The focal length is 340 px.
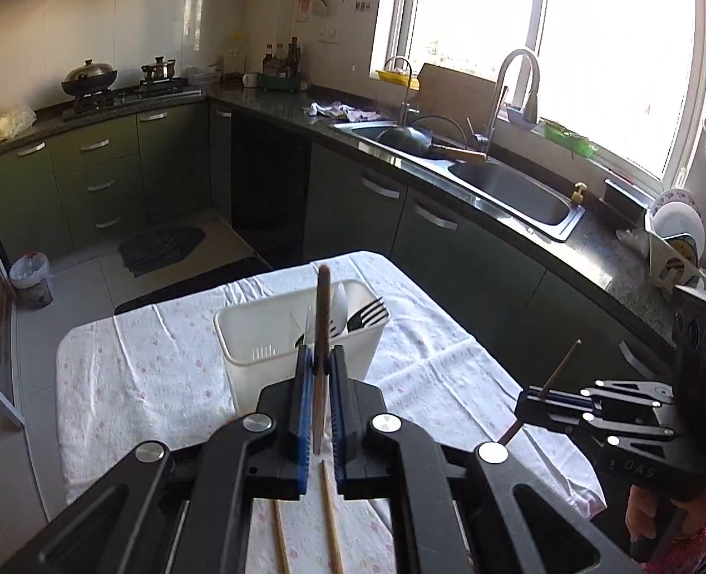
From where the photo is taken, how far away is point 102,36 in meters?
1.180

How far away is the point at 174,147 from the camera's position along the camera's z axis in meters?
1.523

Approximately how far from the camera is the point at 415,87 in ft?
4.260

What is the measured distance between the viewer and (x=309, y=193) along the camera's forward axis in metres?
1.178

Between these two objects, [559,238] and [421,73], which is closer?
[559,238]

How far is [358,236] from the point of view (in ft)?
3.511

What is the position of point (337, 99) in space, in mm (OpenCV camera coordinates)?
(-57, -923, 1514)

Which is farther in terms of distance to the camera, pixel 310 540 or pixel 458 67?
pixel 458 67

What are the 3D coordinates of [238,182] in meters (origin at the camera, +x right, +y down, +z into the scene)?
(-0.552, -0.509, 1.556)

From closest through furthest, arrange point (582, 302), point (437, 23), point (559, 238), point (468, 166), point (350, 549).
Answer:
1. point (350, 549)
2. point (582, 302)
3. point (559, 238)
4. point (468, 166)
5. point (437, 23)

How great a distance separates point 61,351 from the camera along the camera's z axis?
353 mm

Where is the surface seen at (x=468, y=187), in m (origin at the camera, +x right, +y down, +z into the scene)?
(0.295, -0.245, 0.808)

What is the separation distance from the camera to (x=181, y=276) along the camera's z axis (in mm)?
1562

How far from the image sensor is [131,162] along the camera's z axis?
138.5 cm

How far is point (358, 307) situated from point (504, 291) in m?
0.560

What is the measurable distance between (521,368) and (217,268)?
1.449m

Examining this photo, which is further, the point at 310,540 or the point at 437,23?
the point at 437,23

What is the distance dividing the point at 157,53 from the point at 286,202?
1479mm

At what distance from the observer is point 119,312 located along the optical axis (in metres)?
1.301

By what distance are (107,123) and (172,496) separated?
1766 mm

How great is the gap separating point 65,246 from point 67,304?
34.9cm

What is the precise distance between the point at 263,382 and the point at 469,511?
225 mm

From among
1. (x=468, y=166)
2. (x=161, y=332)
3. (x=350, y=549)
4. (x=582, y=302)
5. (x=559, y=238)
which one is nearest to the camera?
(x=350, y=549)
